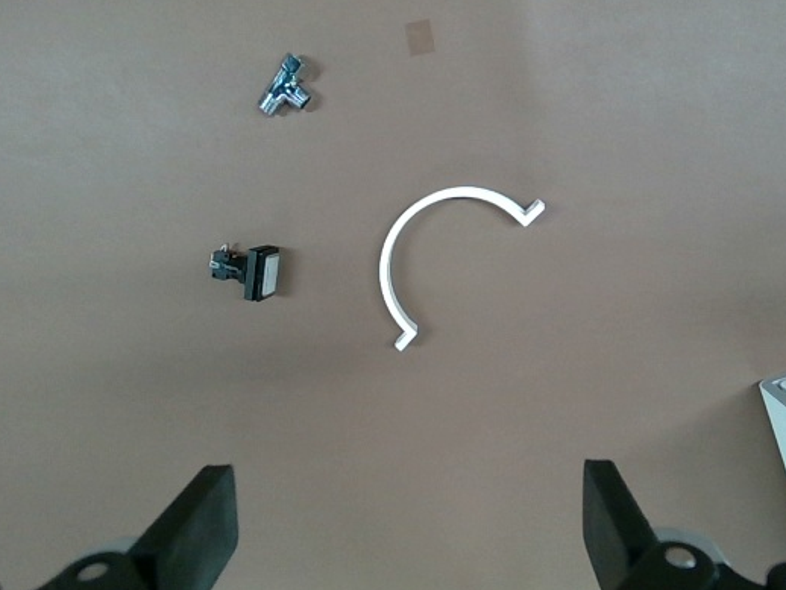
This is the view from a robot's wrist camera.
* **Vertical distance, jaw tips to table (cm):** 42
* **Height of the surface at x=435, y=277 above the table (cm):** 0
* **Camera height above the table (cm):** 57
